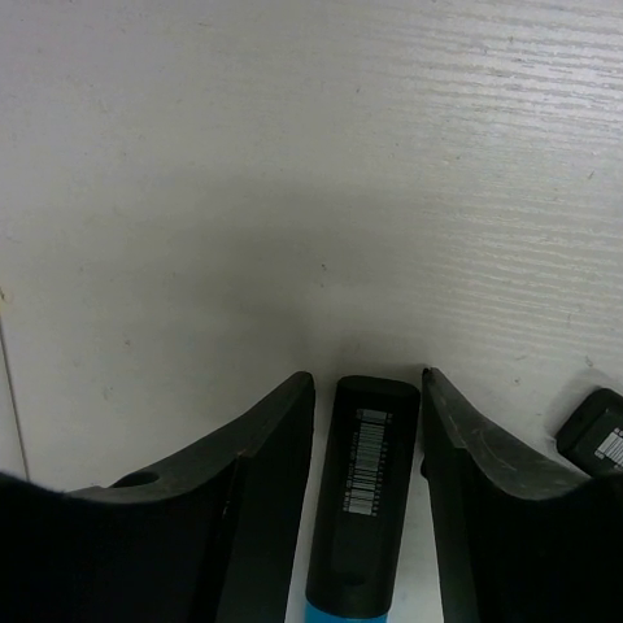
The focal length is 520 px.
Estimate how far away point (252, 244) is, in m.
0.142
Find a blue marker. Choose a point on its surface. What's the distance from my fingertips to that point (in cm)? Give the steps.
Where the fingertips would meet: at (367, 381), depth ≈ 14.9 cm
Blue marker: at (366, 470), depth ≈ 14.3 cm
Ahead = object depth - fingertip depth = 14.3 - 14.9 = -0.6 cm
Right of the fingertips ≈ 0.0 cm
Down from the fingertips ≈ 2.4 cm
Straight-line distance = sqrt(ahead^2 + right^2 + down^2) = sqrt((-0.6)^2 + 0.0^2 + 2.4^2) = 2.5 cm
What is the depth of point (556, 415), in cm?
15.2
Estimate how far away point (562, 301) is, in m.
0.143
